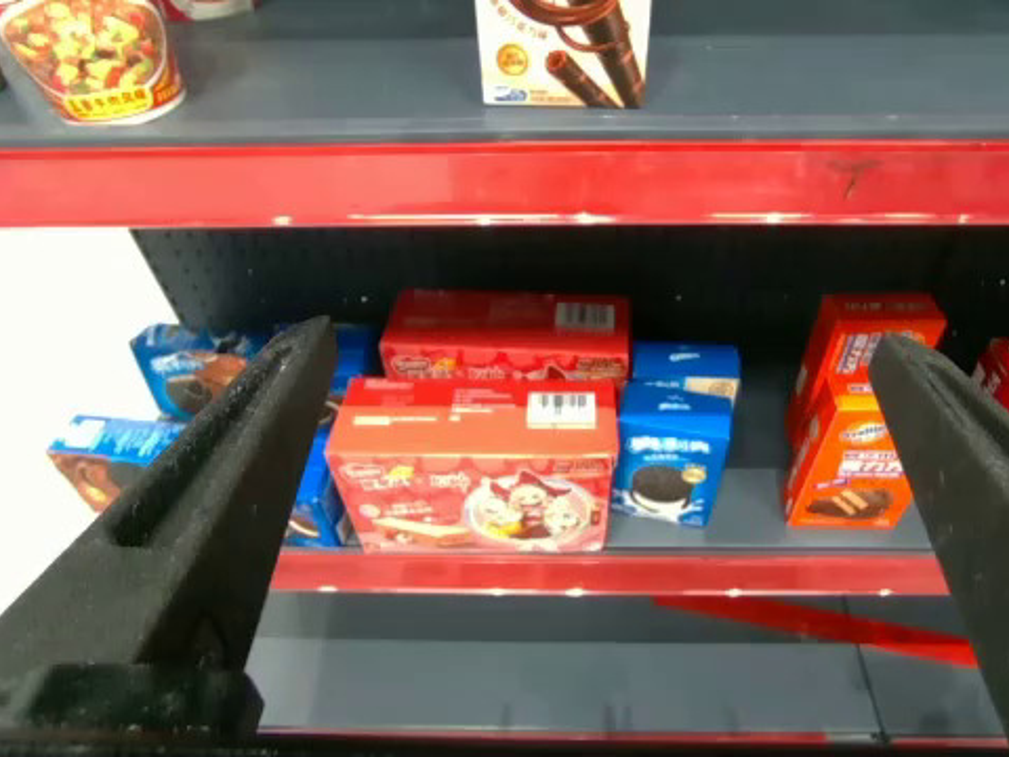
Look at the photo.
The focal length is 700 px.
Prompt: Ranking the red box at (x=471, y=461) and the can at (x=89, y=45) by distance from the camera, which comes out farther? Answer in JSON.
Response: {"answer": "red box"}

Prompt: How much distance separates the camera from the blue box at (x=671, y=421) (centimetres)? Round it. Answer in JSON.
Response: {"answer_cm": 58}

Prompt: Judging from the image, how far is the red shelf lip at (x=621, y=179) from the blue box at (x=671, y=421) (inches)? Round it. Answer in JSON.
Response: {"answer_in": 11}

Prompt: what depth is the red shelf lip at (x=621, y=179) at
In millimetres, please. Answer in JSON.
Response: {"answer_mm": 344}

